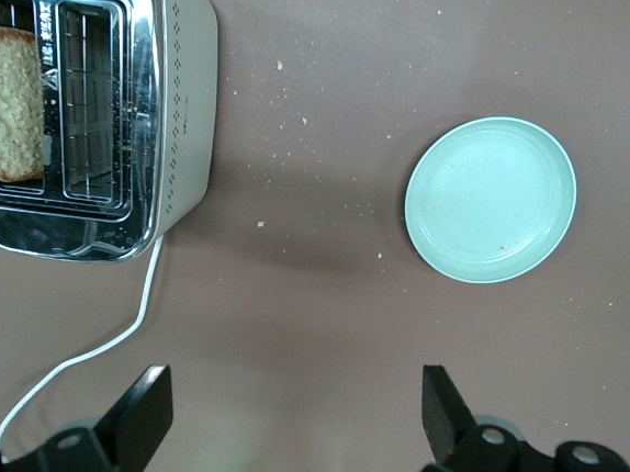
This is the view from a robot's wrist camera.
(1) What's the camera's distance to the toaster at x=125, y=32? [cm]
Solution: approximately 28.9 centimeters
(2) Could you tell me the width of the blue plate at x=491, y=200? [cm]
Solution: approximately 19.8 centimeters
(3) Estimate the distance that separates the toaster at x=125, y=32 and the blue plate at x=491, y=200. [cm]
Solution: approximately 41.4 centimeters
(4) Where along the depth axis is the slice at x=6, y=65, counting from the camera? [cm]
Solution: approximately 28.9 centimeters
